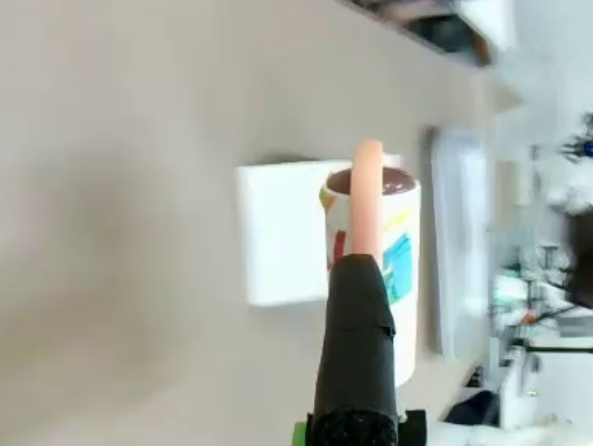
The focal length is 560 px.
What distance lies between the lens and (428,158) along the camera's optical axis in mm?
795

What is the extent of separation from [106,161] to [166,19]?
10.3 cm

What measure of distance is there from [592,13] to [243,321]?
12.815 ft

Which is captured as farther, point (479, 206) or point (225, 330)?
point (479, 206)

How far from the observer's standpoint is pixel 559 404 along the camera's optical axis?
11.803ft

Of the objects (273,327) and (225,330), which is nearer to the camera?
(225,330)

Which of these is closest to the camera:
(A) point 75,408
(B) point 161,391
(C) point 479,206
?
(A) point 75,408

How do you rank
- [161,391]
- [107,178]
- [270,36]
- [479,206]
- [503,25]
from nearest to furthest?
[107,178], [161,391], [270,36], [479,206], [503,25]

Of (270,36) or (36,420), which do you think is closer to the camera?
(36,420)

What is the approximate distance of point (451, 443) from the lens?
40.97 inches

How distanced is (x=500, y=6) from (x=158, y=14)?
1444mm

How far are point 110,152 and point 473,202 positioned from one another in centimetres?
84.2

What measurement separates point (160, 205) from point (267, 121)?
135 millimetres

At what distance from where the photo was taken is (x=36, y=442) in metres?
0.246

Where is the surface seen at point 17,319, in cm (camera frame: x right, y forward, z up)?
(-13.4, 24.4, -4.4)

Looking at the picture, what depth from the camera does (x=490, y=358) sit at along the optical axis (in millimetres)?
2184

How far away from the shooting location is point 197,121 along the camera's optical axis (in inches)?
14.19

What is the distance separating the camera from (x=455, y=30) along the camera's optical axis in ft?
11.867

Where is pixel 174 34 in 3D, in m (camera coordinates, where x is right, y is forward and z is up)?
(-0.078, 0.340, 0.120)

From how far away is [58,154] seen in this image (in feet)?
0.873

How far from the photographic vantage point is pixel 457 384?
94.8 centimetres

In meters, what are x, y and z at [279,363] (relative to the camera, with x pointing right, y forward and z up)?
(-0.014, 0.444, -0.113)

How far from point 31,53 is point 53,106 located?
0.030 m
